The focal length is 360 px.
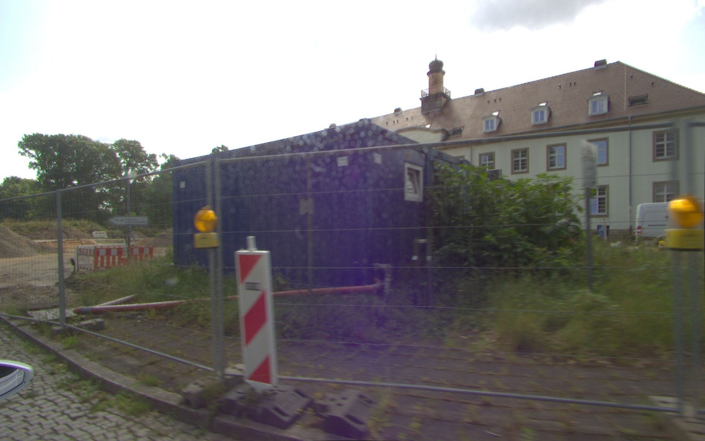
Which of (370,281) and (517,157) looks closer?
(370,281)

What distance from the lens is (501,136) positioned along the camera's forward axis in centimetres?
256

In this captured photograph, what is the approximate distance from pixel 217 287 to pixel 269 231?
1.71 m

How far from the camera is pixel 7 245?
26.7 m

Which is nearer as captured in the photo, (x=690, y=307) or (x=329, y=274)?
(x=690, y=307)

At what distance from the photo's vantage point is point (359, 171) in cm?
585

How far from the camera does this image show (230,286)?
633 centimetres

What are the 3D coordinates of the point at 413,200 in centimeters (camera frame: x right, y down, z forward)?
(118, -52, 710)

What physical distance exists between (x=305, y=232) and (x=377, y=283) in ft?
5.78

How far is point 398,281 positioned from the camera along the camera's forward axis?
6236 millimetres

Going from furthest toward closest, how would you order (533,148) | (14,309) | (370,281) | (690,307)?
1. (533,148)
2. (14,309)
3. (370,281)
4. (690,307)

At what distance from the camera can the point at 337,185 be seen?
6162 mm

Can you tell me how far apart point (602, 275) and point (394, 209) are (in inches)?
136

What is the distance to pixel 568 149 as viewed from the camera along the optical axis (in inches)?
1211

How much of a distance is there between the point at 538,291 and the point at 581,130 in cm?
300

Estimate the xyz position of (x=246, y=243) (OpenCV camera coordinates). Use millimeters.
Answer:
(-2232, 325, 7563)

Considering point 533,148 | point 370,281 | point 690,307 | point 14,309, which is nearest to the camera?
point 690,307

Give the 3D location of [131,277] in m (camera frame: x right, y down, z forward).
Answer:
(-4.87, 1.06, 7.93)

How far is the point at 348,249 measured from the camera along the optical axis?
6062 mm

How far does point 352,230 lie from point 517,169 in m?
31.8

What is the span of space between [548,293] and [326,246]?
3.48m

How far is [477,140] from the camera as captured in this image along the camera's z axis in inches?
103
